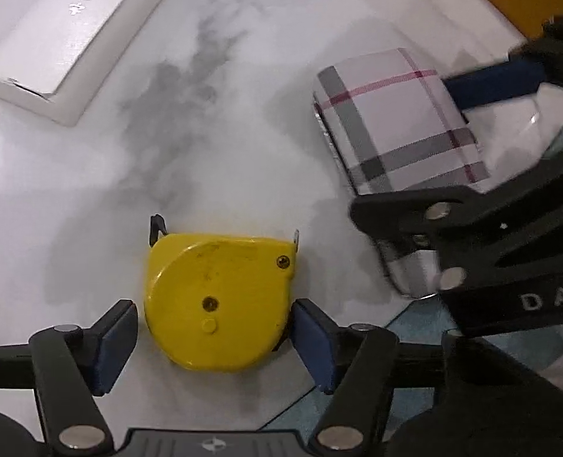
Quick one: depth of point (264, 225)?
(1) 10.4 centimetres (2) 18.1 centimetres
2

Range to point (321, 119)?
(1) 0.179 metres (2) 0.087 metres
1

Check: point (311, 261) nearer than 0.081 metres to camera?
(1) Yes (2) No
2

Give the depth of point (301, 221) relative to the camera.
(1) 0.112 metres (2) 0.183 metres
2

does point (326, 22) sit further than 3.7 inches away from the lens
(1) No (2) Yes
2

